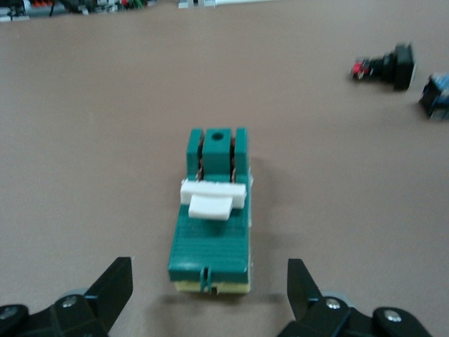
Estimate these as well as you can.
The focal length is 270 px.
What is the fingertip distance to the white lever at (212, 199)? I estimate 4.7 cm.
